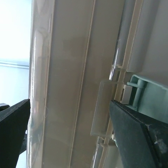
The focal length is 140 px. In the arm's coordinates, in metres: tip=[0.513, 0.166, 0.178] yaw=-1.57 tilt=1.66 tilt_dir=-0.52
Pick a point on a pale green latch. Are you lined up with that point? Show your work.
Pale green latch: pixel (152, 94)
Spot straight below the gripper: (99, 106)
Error right in the picture ≈ 0.034 m
Error up in the picture ≈ -0.030 m, after correcting for the viewing angle (in raw pixels, the point is above the landing spot)
Picture right, in the arm's axes = (cos(yaw), sin(yaw)) = (cos(-1.57), sin(-1.57)) = (0.001, -1.000)
Picture up, in the arm's axes = (-sin(yaw), cos(yaw)) = (1.000, 0.001)
Move = error right · picture right + error up · picture up = 0.034 · (0.001, -1.000) + (-0.030) · (1.000, 0.001) = (-0.030, -0.034) m
New position = tip + move = (0.513, 0.166) + (-0.030, -0.034) = (0.483, 0.132) m
Distance to move = √((-0.030)² + (-0.034)²) = 0.045 m
Lined up (within 0.02 m)? 0.045 ≥ 0.02, so no
